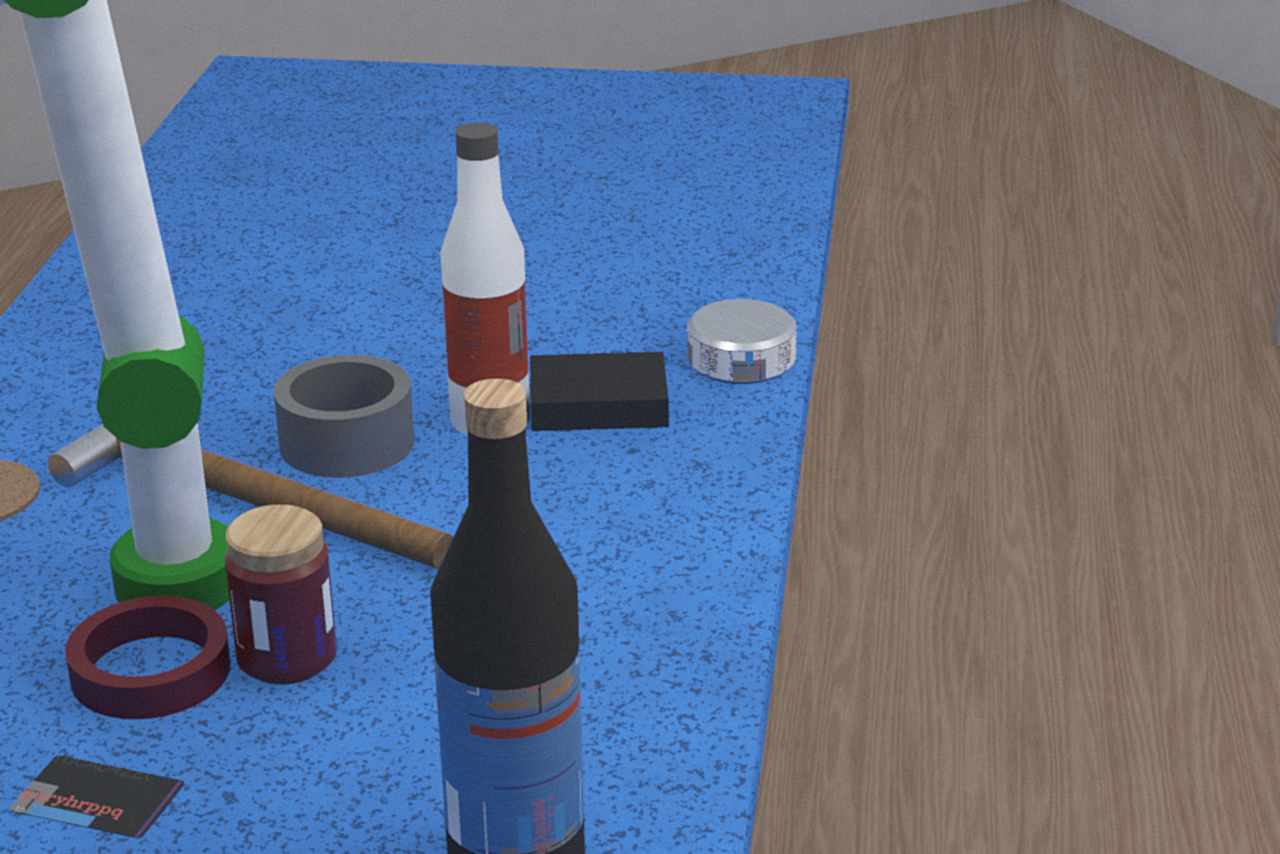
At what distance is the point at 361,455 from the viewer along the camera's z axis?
1625 mm

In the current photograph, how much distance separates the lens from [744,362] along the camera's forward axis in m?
1.734

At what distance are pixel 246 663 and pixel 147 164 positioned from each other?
2.819 ft

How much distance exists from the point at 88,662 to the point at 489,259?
1.355 ft

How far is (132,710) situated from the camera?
137.8 centimetres

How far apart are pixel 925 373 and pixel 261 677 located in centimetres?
203.4

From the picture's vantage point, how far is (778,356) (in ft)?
5.717

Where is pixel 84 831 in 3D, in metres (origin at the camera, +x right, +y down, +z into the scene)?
(-0.316, 0.230, 1.290)

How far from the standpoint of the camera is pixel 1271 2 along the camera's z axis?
4.160 m

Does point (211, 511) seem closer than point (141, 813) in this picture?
No

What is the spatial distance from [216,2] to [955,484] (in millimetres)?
1688

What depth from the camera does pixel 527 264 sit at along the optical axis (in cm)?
193.9

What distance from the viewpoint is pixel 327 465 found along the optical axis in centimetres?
162.6

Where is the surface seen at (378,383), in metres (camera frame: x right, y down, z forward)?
(-0.194, -0.032, 1.684)

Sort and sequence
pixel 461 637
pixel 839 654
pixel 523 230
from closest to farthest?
pixel 461 637 → pixel 523 230 → pixel 839 654

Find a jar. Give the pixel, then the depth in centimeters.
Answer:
[280,594], 137.2 centimeters

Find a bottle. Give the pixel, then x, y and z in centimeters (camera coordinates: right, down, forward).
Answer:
[507,654], at (-6.7, 11.4, 114.0)

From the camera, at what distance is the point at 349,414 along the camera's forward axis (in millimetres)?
1613

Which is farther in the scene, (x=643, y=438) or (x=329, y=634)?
(x=643, y=438)
